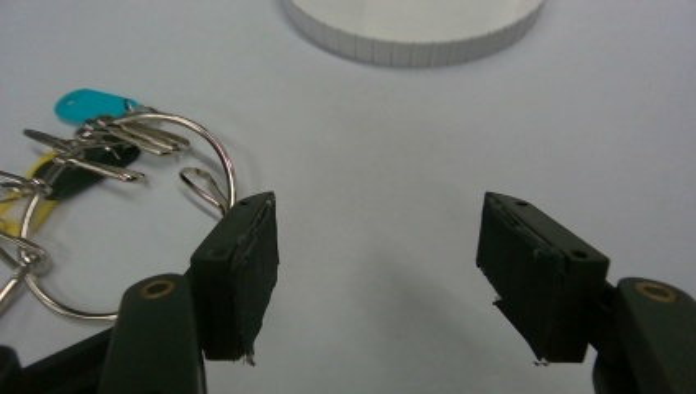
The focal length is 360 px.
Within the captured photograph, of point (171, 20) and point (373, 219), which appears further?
point (171, 20)

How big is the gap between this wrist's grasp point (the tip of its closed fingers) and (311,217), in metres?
0.047

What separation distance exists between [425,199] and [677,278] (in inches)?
3.88

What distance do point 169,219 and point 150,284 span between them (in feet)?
0.318

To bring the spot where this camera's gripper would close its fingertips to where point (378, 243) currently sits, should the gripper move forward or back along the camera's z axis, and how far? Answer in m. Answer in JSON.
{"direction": "forward", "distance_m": 0.033}

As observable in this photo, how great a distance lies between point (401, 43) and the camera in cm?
18.5

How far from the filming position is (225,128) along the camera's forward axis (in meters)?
0.177

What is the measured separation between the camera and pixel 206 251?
0.068 metres

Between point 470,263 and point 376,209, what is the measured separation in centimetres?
4.3

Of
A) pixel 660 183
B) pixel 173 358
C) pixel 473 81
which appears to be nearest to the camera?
pixel 173 358

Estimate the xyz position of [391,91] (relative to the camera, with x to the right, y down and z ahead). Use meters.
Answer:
(0.023, -0.055, 0.186)

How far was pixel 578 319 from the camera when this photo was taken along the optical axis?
0.068 metres

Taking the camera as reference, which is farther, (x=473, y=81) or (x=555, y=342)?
(x=473, y=81)

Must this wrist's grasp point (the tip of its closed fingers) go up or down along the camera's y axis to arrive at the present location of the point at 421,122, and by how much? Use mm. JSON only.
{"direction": "up", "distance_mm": 43}

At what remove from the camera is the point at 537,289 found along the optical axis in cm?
7.3

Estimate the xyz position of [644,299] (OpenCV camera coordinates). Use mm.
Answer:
(51, 18, 61)

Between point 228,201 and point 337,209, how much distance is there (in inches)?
1.82

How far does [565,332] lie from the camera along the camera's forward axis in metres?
0.069

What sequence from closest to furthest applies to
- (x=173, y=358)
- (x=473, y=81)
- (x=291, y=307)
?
(x=173, y=358) → (x=291, y=307) → (x=473, y=81)

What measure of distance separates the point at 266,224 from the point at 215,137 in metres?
0.106

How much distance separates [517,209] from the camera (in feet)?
0.279

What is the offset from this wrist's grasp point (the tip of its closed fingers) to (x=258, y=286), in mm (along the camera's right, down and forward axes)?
(-28, 13, -34)

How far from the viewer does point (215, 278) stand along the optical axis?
66mm

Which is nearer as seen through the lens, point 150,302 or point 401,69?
point 150,302

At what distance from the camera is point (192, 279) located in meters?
0.067

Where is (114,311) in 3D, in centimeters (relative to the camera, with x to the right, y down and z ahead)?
(-8.9, 4.4, 13.5)

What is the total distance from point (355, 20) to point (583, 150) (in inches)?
5.23
